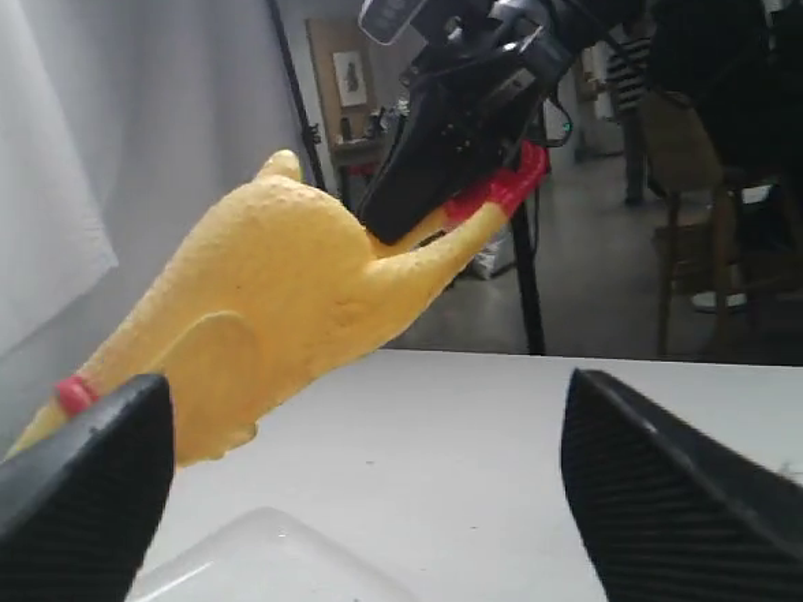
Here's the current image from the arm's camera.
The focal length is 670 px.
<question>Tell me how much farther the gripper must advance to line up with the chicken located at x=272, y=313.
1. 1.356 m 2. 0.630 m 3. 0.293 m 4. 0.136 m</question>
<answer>4. 0.136 m</answer>
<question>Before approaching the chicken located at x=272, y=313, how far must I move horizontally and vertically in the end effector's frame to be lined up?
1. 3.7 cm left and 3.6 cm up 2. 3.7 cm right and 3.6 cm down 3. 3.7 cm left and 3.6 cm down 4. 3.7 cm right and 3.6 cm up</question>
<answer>3. 3.7 cm left and 3.6 cm down</answer>
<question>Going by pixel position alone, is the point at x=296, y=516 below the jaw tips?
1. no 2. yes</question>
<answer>2. yes</answer>
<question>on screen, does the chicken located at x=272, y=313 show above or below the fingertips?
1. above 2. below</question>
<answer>1. above</answer>
